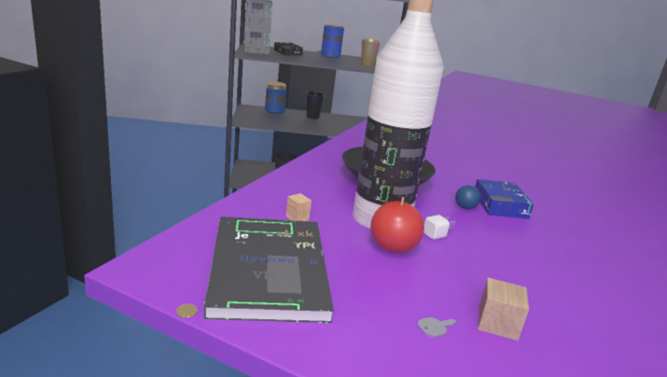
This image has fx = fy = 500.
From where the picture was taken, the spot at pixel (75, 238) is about 1882 mm away.
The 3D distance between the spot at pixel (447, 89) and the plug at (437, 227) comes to 1098 mm.
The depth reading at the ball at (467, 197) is 798 mm.
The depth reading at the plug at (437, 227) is 701 mm.
